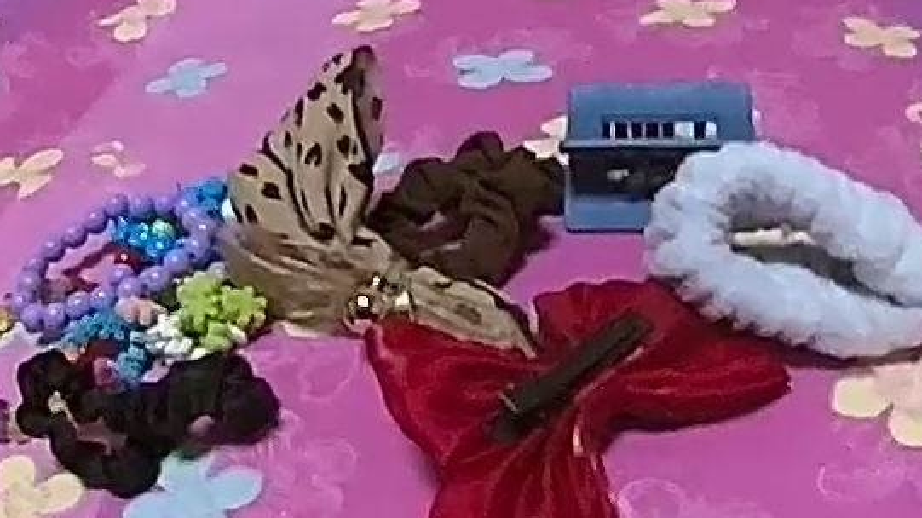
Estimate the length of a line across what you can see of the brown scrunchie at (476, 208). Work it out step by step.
Real size ≈ 5.2 cm
Opposite edges: (400, 172), (546, 239)
Apparent size = √((546 - 400)² + (239 - 172)²) = 161 px
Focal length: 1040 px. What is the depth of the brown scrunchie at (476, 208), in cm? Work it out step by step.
Depth = focal length · real size / apparent size = 1040 · 5.2 / 161 = 33.6 cm
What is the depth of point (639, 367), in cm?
26.2
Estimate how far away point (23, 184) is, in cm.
39.0
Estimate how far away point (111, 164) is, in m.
0.392
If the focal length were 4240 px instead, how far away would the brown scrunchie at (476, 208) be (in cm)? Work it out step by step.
Depth = focal length · real size / apparent size = 4240 · 5.2 / 161 = 136.9 cm
